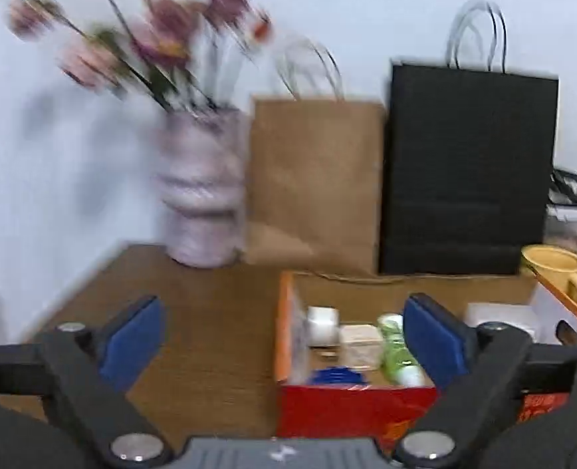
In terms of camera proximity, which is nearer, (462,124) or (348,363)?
(348,363)

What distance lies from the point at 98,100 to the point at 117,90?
0.197m

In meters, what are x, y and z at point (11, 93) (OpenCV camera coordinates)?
(-0.528, -0.255, 0.811)

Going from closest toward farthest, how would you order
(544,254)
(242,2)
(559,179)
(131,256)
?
1. (242,2)
2. (544,254)
3. (559,179)
4. (131,256)

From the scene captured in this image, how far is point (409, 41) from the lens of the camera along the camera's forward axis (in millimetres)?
732

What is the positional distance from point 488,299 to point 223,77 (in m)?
0.527

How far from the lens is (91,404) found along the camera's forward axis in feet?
0.235

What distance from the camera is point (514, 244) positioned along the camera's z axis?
27.72 inches

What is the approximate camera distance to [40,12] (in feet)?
1.975

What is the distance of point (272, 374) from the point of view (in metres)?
0.502

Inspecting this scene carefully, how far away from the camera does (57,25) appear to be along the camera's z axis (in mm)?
765

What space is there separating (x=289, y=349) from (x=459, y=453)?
0.371 meters

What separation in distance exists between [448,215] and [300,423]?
43.4 centimetres

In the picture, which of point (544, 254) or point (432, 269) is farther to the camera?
point (432, 269)

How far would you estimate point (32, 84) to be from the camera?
0.803 m

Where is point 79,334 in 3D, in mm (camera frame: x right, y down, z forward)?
(-46, 23, 101)

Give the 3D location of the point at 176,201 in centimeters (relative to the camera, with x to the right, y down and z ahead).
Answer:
(-16.5, -4.7, 72.0)

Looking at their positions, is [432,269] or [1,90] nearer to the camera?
[432,269]

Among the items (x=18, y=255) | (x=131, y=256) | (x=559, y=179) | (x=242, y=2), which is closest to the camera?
(x=242, y=2)

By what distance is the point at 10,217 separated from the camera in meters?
0.892

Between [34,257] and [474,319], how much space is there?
2.684 feet

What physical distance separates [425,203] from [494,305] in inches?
7.78

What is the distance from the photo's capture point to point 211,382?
1.584ft
